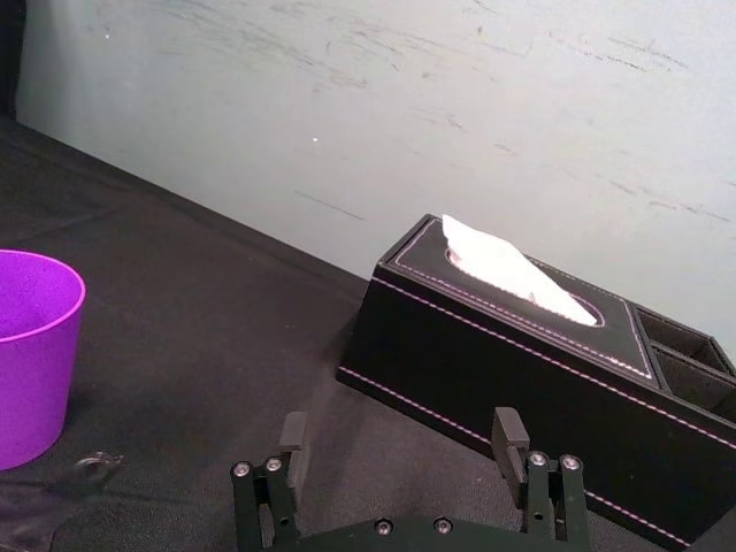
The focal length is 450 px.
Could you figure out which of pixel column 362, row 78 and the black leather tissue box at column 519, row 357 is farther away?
I think pixel column 362, row 78.

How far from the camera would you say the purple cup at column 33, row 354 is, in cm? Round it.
About 17 centimetres.

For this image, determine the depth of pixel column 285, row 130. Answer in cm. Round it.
69 centimetres, roughly.

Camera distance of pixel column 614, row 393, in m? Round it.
Close to 0.25 metres.

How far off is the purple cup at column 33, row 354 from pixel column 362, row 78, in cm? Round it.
About 56 centimetres apart.

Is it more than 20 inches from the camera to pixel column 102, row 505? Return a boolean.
false

